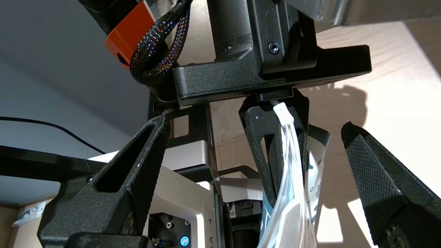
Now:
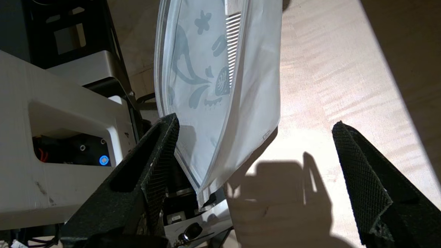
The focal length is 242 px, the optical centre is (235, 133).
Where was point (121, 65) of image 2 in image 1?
[213, 152]
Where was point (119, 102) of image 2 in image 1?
[207, 188]
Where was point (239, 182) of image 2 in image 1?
out of view
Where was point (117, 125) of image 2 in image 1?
[205, 212]
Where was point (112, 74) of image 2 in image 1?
[205, 161]
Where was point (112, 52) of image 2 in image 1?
[208, 142]
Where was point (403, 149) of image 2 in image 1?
out of view
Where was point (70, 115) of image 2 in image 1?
[172, 204]
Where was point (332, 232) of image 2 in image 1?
out of view
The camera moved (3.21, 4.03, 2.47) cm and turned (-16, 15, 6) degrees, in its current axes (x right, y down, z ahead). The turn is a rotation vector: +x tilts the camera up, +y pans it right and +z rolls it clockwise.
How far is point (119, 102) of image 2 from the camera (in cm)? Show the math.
Same point in image 1: (207, 188)
Lens distortion: small
Corrected for the turn = (207, 188) rotated by (16, -15, -6) degrees = (143, 127)
Shift in y = 127 - 102 = 25 px
Pixels from centre = 127 - 133 = -6 px
Depth = (focal length * move down - pixels from centre * move ahead) / shift = (242 * 4.03 - (-6) * 2.47) / 25 = (975.26 - (-14.82)) / 25 = 990.08 / 25 = 39.6 cm
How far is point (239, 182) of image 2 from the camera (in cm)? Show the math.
Same point in image 1: out of view, so can't triangulate
Depth: about 26.3 cm
